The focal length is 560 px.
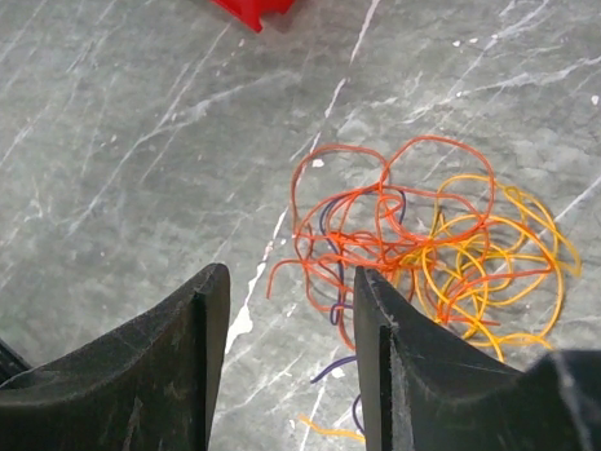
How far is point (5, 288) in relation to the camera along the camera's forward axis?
20.84 inches

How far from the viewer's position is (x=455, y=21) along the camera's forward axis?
14.33 inches

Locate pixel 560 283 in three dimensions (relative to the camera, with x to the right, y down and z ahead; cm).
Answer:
(14.2, 3.2, 30.3)

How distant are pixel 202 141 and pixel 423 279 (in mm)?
210

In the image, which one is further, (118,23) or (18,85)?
(18,85)

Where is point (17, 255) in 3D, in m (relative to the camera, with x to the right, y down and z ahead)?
(-0.265, 0.027, 0.530)

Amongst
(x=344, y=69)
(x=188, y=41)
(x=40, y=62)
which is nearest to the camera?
(x=344, y=69)

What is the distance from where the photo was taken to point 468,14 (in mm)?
361

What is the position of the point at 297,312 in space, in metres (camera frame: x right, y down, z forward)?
(-0.002, 0.058, 0.382)

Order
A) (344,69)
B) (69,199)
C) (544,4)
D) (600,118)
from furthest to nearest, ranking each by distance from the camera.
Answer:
(69,199)
(344,69)
(544,4)
(600,118)

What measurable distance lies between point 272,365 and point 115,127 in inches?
10.15

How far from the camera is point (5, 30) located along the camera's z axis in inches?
23.74

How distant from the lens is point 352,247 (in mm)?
372

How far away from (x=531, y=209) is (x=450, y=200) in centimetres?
4.8

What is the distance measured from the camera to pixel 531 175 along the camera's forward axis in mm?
326

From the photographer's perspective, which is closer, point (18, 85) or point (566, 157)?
point (566, 157)

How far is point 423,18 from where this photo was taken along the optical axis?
37.5cm

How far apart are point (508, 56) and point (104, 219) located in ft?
1.130

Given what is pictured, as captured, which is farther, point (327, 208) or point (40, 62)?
point (40, 62)

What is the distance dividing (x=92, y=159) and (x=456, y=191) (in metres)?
0.327

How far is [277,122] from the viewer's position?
1.367 feet

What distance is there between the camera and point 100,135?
1.653 feet
